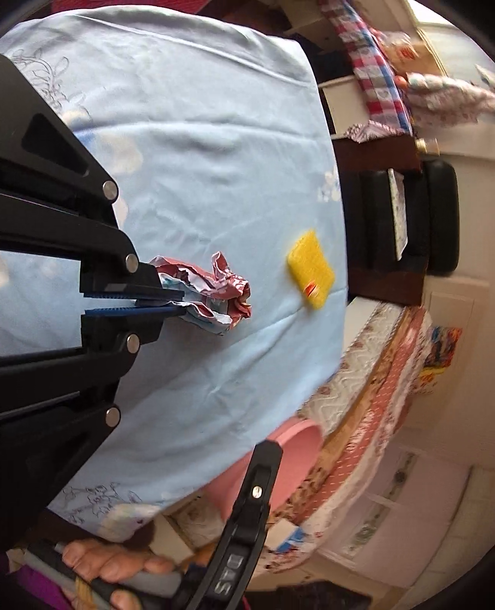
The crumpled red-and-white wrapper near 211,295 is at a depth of 14.0 centimetres.
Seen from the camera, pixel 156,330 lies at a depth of 9.8 centimetres.
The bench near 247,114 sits 17.2 centimetres from the camera.
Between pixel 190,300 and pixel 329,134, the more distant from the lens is pixel 329,134.
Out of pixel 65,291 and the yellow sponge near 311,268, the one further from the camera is the yellow sponge near 311,268.
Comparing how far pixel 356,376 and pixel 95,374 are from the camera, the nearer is pixel 95,374.
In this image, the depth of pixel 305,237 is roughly 24.1 centimetres.
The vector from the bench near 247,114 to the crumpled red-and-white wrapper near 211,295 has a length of 18.1 centimetres.
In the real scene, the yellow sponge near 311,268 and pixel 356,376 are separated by 76.0 centimetres, point to point.
